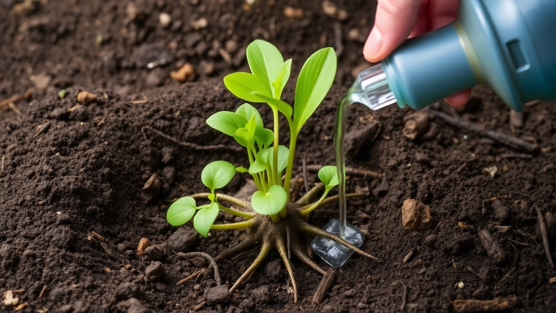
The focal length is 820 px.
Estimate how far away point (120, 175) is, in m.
0.38
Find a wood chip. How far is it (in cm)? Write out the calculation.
Pixel: (485, 305)
Endpoints: (454, 307), (518, 302)
Span in the image = √((518 - 454)² + (307 - 302)²) = 64 px
Real span ≈ 2.7 cm
Distance = focal length × real span / span in the image = 820 × 2.7 / 64 = 34.6 cm
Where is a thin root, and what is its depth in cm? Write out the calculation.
Pixel: (288, 266)
Endpoints: (278, 238), (297, 302)
Span in the image = √((297 - 278)² + (302 - 238)²) = 67 px
Real span ≈ 2.9 cm
Distance = focal length × real span / span in the image = 820 × 2.9 / 67 = 35.5 cm
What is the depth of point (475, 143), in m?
0.42
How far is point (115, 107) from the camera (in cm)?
40.7
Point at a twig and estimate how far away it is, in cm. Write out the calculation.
Pixel: (485, 132)
Endpoints: (429, 111), (536, 149)
Span in the image = √((536 - 429)² + (149 - 111)²) = 114 px
Real span ≈ 5.9 cm
Distance = focal length × real span / span in the image = 820 × 5.9 / 114 = 42.4 cm
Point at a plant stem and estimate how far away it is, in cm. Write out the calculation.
Pixel: (290, 168)
Endpoints: (283, 218), (292, 127)
Span in the image = √((292 - 283)² + (218 - 127)²) = 91 px
Real span ≈ 3.9 cm
Distance = focal length × real span / span in the image = 820 × 3.9 / 91 = 35.1 cm
